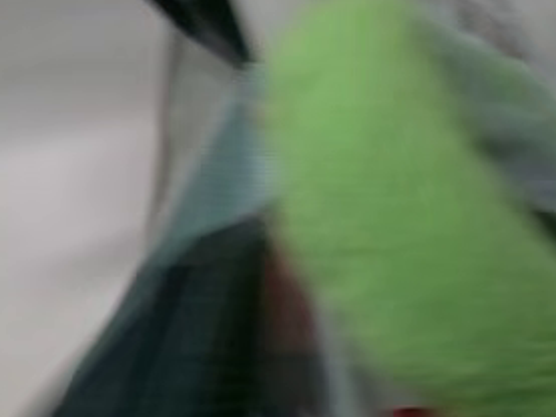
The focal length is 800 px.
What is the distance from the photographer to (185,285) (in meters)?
0.081

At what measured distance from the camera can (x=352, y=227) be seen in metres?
0.081

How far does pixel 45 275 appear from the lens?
252mm

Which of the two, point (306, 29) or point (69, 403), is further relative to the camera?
point (306, 29)

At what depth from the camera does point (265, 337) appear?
0.092m

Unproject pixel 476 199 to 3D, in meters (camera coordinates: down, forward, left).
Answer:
(-0.001, 0.081, -0.021)

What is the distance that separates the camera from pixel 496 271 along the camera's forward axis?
7.9cm

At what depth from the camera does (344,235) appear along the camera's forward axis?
0.267 feet

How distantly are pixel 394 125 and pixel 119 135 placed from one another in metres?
0.204

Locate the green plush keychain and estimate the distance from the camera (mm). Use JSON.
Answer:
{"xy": [454, 261], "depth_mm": 79}

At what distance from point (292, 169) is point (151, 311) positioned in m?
0.021

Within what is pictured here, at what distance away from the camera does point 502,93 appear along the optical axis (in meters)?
0.100

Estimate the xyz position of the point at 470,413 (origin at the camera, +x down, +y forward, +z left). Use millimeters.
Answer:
(21, 81, -20)

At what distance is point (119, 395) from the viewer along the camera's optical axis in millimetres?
70

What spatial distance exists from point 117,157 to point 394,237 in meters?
0.204
